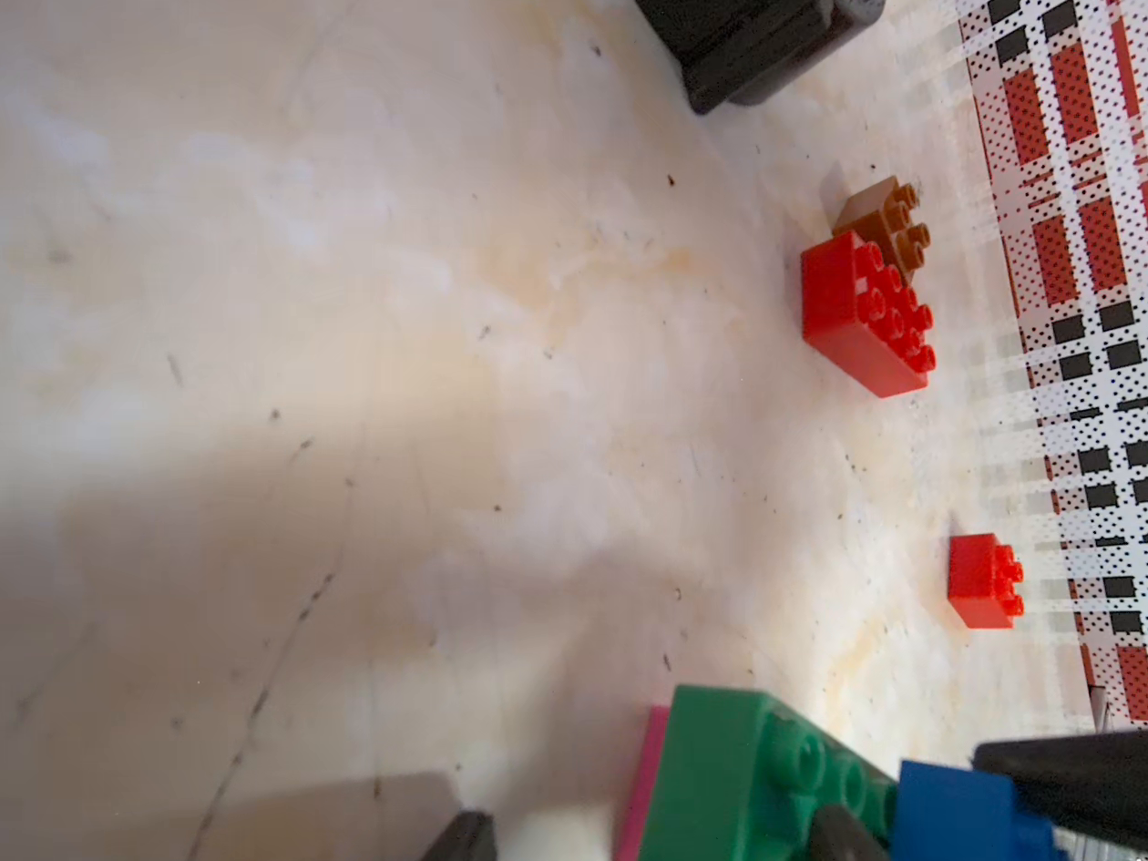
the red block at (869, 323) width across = 3.7 centimetres
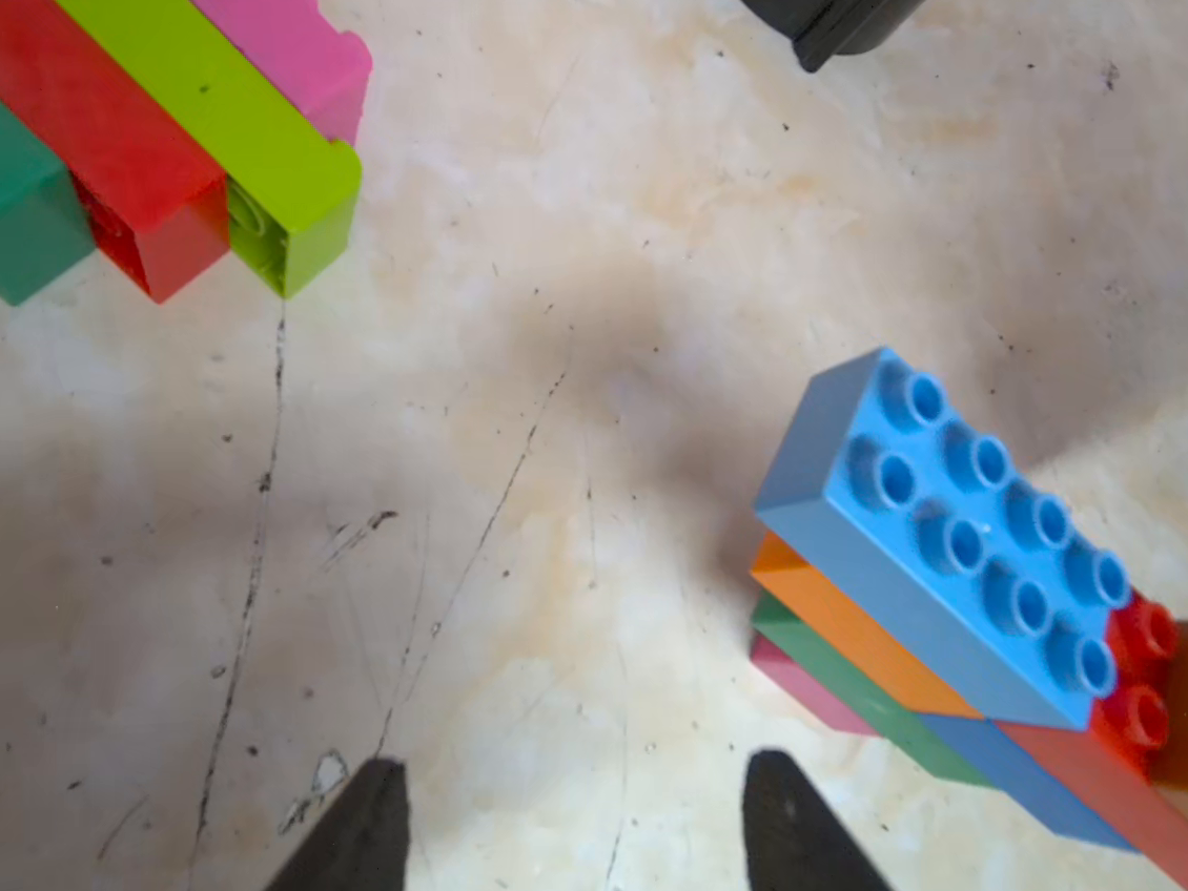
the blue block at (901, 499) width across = 3.4 centimetres
